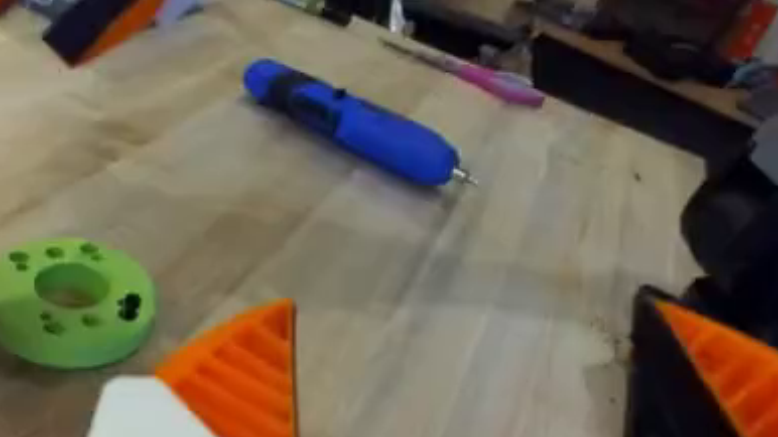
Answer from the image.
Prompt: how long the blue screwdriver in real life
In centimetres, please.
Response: 22.2

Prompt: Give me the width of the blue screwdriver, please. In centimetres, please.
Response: 4.2

